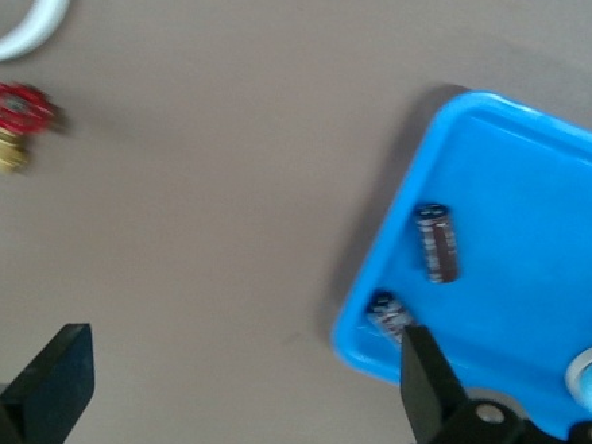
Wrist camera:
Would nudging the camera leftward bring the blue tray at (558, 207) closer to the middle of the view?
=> No.
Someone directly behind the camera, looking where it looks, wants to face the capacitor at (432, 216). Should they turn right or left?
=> Right.
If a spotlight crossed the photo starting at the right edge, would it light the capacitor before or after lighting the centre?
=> Before.
